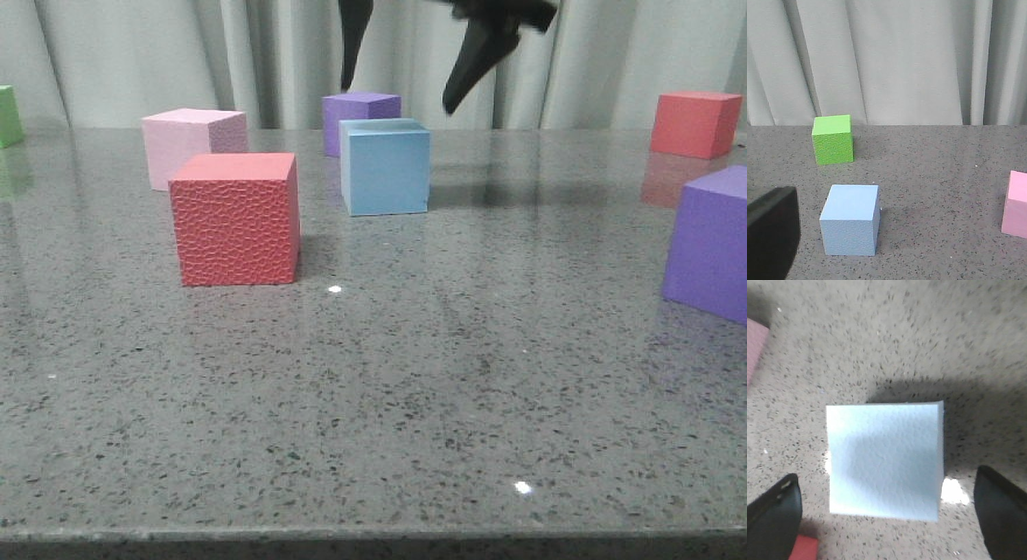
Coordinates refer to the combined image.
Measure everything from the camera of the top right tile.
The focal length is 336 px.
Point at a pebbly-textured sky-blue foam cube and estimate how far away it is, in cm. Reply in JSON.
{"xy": [852, 219], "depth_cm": 38.1}
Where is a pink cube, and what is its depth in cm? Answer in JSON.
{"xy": [1025, 204], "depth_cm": 40.7}
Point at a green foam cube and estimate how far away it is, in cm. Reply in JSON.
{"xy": [832, 138], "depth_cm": 54.6}
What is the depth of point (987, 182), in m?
0.53
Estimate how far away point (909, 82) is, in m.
0.65
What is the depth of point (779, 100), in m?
0.66
